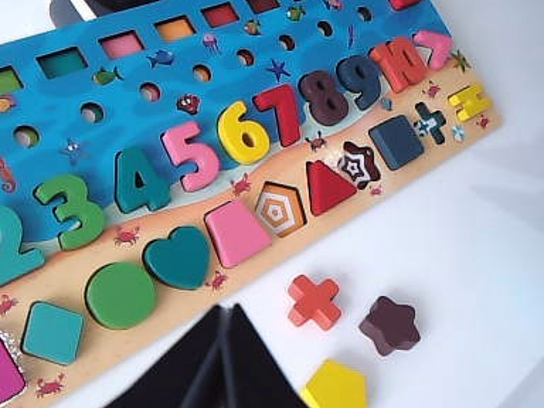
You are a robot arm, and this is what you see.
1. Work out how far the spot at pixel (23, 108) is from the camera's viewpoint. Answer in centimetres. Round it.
34cm.
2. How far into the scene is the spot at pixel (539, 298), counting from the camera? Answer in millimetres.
426mm.
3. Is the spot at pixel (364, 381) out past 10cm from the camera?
Yep.
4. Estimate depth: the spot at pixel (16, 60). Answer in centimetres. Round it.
34cm.
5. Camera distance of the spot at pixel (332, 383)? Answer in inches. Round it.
13in.
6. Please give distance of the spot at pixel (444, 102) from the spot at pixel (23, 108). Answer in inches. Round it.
12in.
